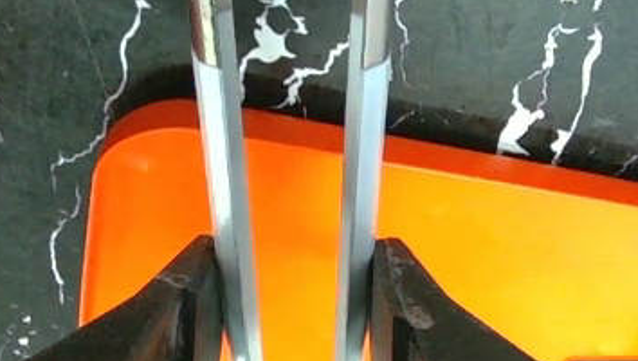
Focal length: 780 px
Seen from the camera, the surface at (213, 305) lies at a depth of 12 centimeters.
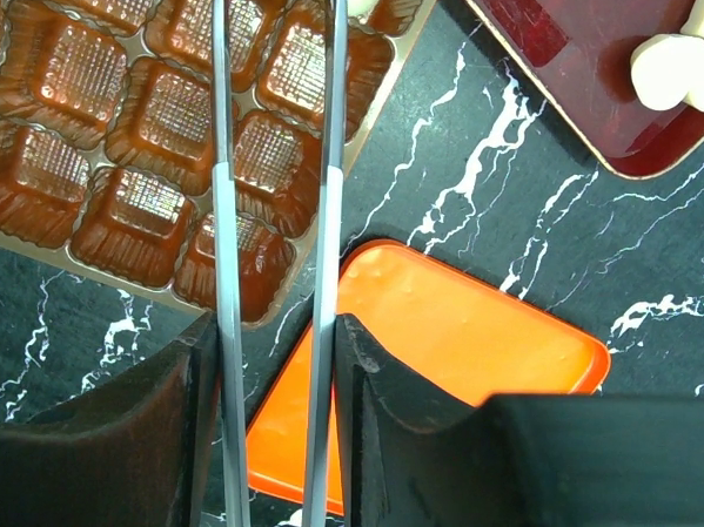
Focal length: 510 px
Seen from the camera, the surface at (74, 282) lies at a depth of 26 centimeters.
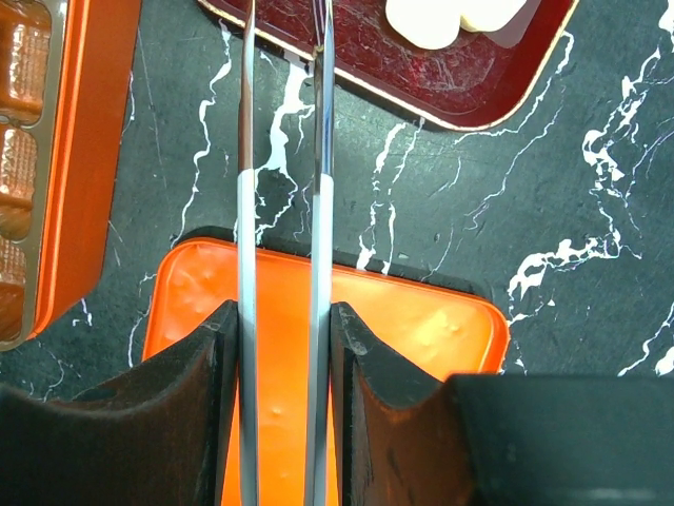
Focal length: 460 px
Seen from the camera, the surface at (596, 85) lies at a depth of 23 centimeters.
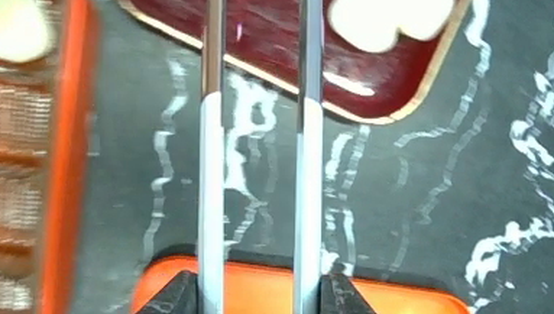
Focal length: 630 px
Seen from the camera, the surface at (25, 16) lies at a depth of 28 centimeters.
